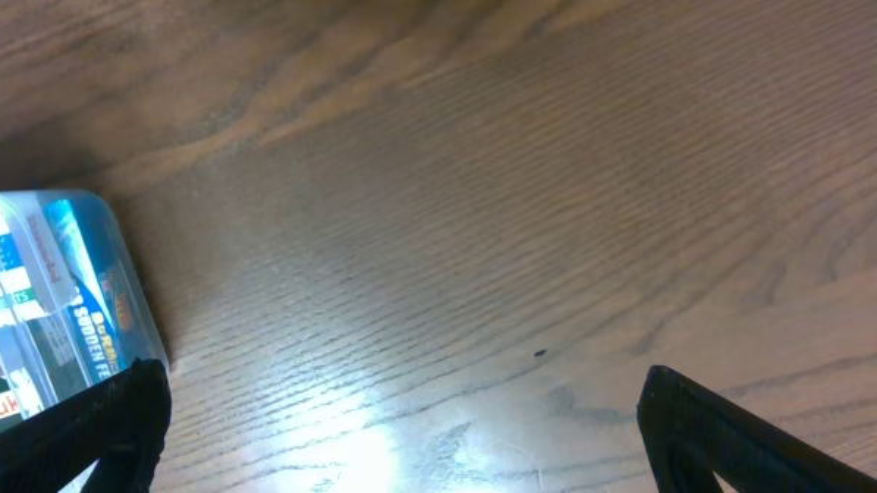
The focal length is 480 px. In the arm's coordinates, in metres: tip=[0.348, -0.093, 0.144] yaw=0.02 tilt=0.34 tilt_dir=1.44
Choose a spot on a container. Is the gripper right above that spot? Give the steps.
Container: at (47, 326)
Going straight down, the gripper lands at: (389, 264)
Offset right in the image: about -0.141 m
Offset up in the image: about -0.016 m
Image right, in the arm's axes = (cos(yaw), sin(yaw)) = (cos(0.02), sin(0.02)) = (1.000, 0.020)
Image up, in the arm's axes = (-sin(yaw), cos(yaw)) = (-0.020, 1.000)
Move = offset right * image right + offset up * image up = -0.141 * (1.000, 0.020) + (-0.016) * (-0.020, 1.000) = (-0.141, -0.019) m
New position = tip + move = (0.348, -0.093) + (-0.141, -0.019) = (0.207, -0.112) m
Distance to move = sqrt((-0.141)^2 + (-0.019)^2) = 0.142 m
Lined up (within 0.02 m)? 0.142 >= 0.02, so no
